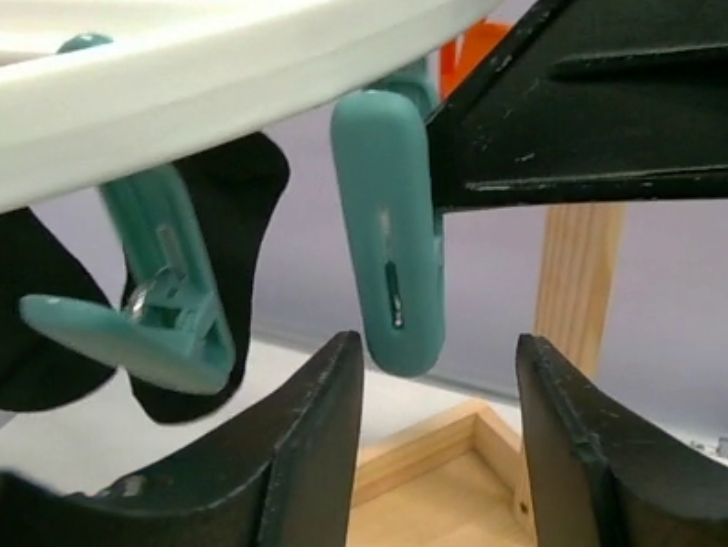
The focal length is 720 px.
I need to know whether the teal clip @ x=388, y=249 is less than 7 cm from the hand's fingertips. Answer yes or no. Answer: yes
